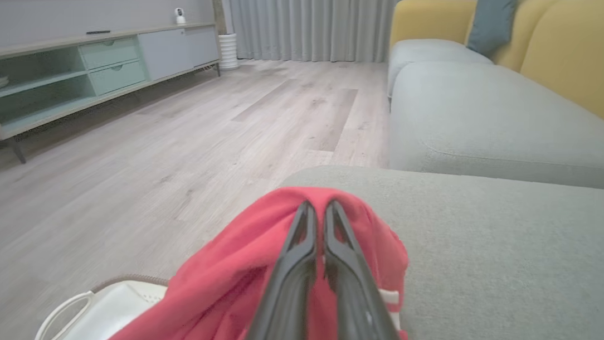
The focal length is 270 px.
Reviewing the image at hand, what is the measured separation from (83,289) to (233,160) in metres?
0.743

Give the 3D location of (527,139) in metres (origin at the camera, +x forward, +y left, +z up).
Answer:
(0.569, -0.503, 0.070)

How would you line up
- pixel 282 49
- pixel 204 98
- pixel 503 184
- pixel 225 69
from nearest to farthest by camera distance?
pixel 503 184, pixel 204 98, pixel 225 69, pixel 282 49

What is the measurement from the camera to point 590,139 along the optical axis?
55.2 cm

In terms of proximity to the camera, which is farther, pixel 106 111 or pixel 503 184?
pixel 106 111

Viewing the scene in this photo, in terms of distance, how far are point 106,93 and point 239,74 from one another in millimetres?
1478

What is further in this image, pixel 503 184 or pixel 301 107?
pixel 301 107

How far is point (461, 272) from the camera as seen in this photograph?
0.839ft

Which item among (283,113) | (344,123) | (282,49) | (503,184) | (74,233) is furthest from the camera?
(282,49)

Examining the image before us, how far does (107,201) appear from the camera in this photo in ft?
3.516

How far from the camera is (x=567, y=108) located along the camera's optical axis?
73.7cm

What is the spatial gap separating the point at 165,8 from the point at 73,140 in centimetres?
168.6

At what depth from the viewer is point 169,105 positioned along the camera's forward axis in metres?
2.154

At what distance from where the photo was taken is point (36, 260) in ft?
2.688

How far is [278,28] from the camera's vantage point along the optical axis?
12.097ft

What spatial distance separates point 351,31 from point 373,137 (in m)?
2.544

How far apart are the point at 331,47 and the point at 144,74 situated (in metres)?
2.364

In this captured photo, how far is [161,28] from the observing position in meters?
2.162

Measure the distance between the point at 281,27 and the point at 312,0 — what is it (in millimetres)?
525

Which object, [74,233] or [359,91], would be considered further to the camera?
[359,91]

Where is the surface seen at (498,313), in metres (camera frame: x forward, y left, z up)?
(0.215, -0.172, -0.125)

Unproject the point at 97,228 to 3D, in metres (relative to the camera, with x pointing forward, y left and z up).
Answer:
(0.936, 0.696, -0.200)

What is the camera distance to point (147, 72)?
2090 millimetres
